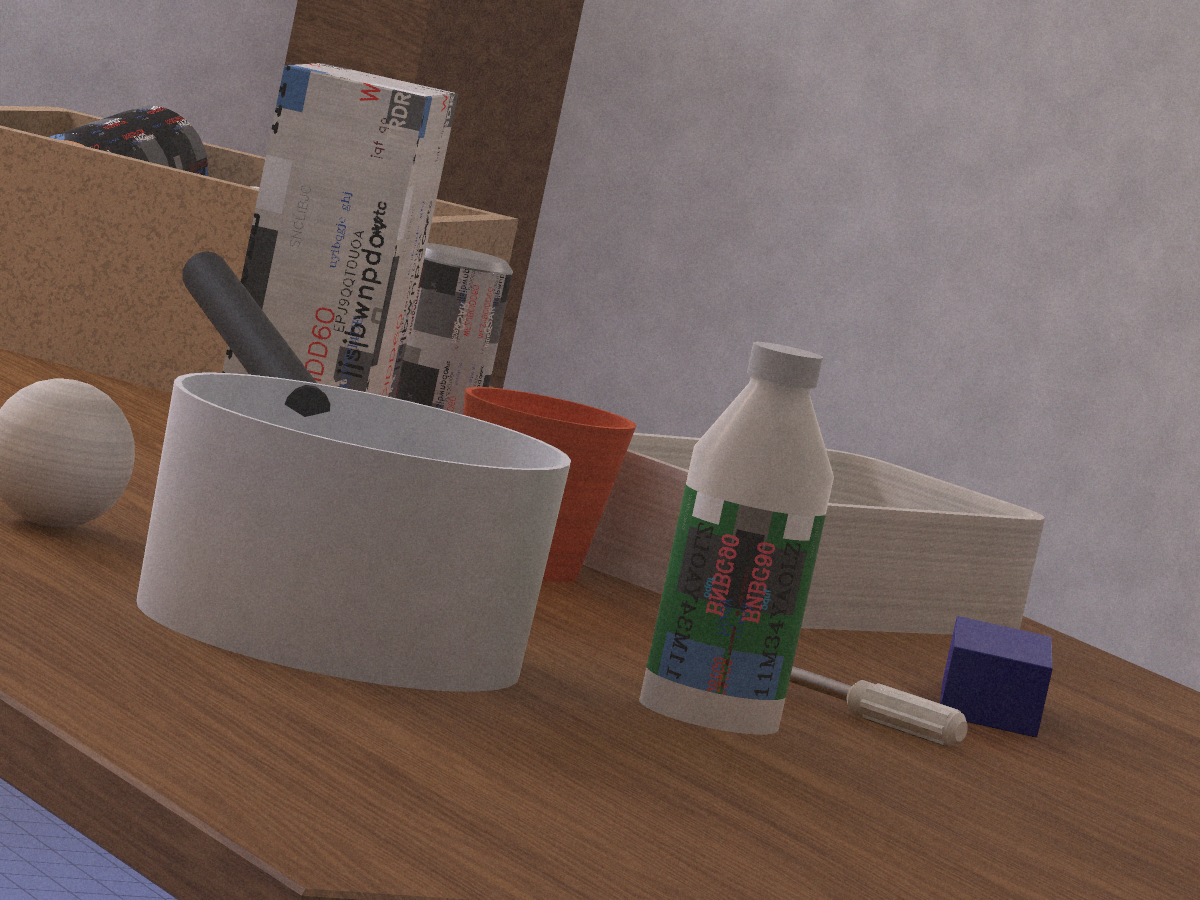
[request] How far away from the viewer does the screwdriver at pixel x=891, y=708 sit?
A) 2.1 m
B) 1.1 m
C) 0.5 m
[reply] A)
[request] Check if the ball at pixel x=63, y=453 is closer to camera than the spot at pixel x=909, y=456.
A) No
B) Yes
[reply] B)
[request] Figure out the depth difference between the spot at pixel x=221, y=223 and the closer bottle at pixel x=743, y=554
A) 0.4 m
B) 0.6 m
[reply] B)
